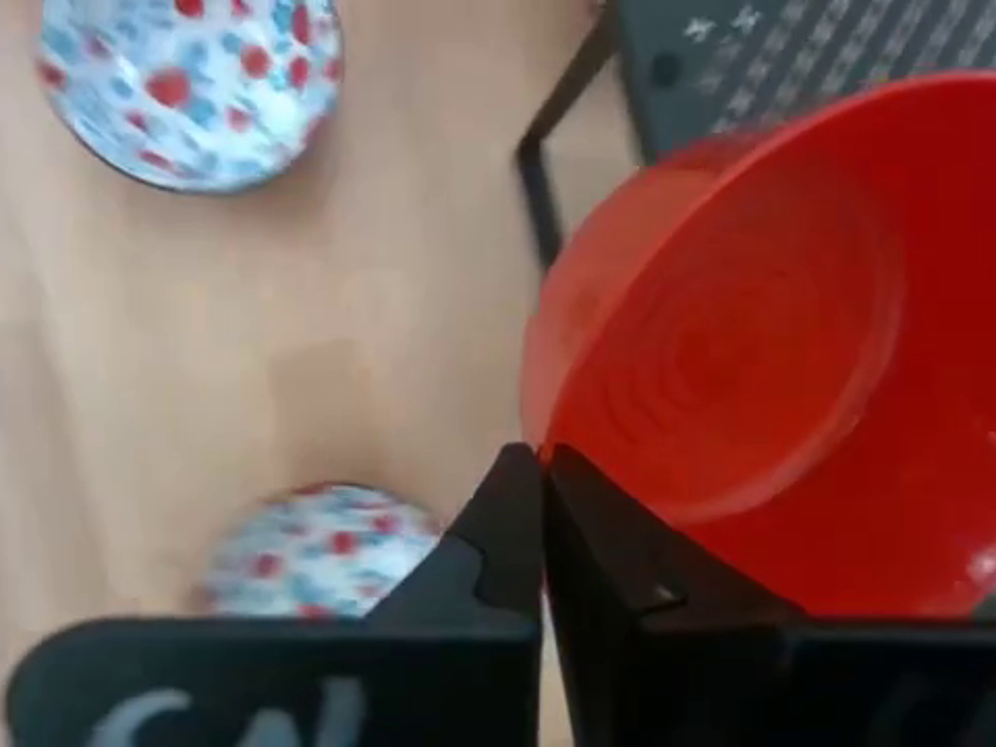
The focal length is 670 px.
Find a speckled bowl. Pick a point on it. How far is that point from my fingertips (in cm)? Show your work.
Where the fingertips would meet: at (534, 487), depth ≈ 10.9 cm
Speckled bowl: at (189, 81), depth ≈ 31.7 cm
Ahead = object depth - fingertip depth = 31.7 - 10.9 = 20.8 cm
Right of the fingertips ≈ -14.4 cm
Down from the fingertips ≈ -15.7 cm
Total distance = √(ahead² + right² + down²) = √(20.8² + (-14.4)² + (-15.7)²) = 29.8 cm
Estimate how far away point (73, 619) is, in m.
0.32
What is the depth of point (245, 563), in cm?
29.9
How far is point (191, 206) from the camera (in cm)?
32.8
